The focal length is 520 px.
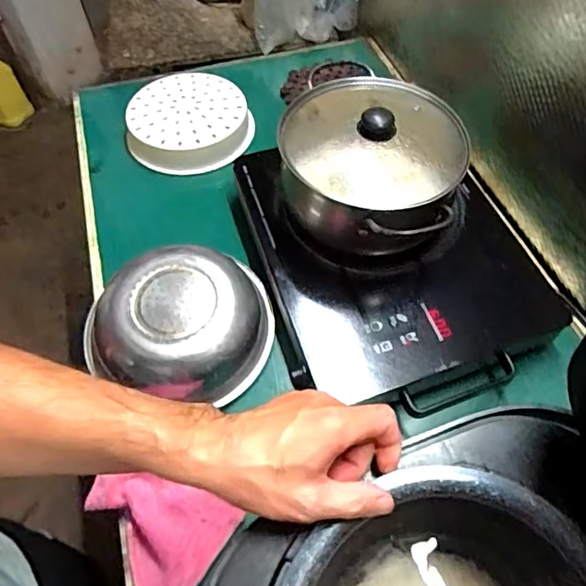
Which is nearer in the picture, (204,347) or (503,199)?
(204,347)

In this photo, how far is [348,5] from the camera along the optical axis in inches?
40.65

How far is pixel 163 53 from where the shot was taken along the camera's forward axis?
3.616ft

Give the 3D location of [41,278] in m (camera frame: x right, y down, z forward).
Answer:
(-0.918, -0.065, 2.005)

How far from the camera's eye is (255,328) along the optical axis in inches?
25.33

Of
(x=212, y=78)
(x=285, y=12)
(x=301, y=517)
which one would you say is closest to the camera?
(x=301, y=517)

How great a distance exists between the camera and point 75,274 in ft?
6.56

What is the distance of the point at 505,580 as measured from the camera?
432 millimetres

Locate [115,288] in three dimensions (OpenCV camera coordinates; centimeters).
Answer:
(-20.4, -1.0, 62.7)

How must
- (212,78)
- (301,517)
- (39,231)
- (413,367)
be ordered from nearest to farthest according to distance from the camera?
1. (301,517)
2. (413,367)
3. (212,78)
4. (39,231)

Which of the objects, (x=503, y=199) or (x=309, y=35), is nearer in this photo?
(x=503, y=199)

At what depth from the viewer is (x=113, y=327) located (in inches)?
24.00

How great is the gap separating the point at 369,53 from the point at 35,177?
4.987 ft

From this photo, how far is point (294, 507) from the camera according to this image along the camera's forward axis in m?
0.35

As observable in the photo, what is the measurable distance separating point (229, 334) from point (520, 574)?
348 mm

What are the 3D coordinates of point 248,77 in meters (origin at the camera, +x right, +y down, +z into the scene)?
(-0.093, -0.459, 1.073)

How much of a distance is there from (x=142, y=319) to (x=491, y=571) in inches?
16.10

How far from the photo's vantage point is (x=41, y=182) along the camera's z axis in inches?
79.28

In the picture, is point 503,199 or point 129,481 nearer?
point 129,481

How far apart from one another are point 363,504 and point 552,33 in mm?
550

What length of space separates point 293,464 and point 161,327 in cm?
29.2

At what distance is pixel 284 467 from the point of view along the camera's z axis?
347mm

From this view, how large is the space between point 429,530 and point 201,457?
21.7cm
